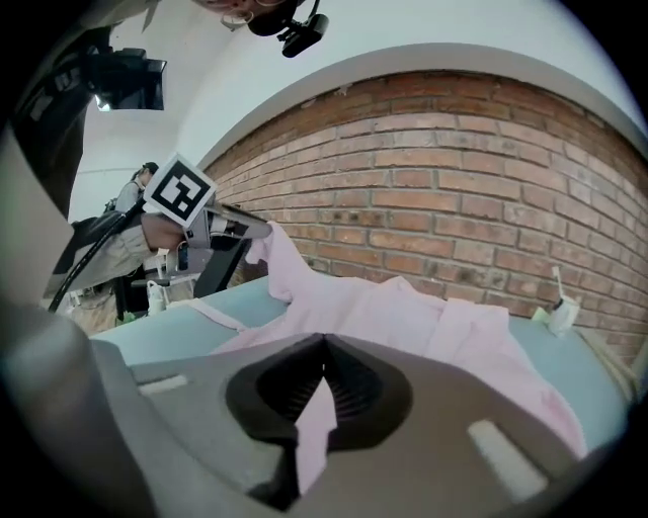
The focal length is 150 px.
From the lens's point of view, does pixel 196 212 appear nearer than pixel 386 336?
Yes

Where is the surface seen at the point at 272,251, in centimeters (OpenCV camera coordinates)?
(-9.5, -1.3, 26.9)

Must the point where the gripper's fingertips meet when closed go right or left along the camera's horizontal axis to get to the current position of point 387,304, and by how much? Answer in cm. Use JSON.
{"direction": "right", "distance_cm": 15.0}

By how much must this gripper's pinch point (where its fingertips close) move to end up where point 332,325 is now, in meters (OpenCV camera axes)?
(0.020, 0.068, 0.156)

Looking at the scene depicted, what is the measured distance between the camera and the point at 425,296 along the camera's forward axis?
1.174ft

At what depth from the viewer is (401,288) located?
1.281 ft

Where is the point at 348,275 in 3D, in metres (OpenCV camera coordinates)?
(0.080, 0.059, 0.514)

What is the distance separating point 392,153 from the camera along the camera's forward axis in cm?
36.5

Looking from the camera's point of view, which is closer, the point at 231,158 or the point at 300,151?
the point at 300,151

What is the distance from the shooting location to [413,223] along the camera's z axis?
377 millimetres

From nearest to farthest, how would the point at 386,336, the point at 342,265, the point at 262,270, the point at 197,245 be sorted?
the point at 197,245, the point at 386,336, the point at 342,265, the point at 262,270

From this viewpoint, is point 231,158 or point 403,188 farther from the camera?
point 231,158

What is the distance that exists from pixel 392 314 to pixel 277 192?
63.4 centimetres

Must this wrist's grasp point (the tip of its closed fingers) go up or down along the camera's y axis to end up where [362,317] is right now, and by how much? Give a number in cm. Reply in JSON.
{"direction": "down", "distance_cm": 6.3}

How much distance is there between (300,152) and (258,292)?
53.8 centimetres

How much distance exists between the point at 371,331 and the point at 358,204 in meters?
0.357

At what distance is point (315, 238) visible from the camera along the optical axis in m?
0.562

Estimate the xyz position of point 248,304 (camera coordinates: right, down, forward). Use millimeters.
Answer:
(-185, 111, 339)

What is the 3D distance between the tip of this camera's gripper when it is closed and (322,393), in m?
0.103

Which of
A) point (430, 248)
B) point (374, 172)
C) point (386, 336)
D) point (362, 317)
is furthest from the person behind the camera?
point (374, 172)

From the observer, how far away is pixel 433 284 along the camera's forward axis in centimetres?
37.2

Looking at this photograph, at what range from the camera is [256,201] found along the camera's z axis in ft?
2.376

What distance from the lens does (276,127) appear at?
0.570 m

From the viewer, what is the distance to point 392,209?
40.1 centimetres

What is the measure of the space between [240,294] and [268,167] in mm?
592

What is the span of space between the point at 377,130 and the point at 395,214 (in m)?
0.270

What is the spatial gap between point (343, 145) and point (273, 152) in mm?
364
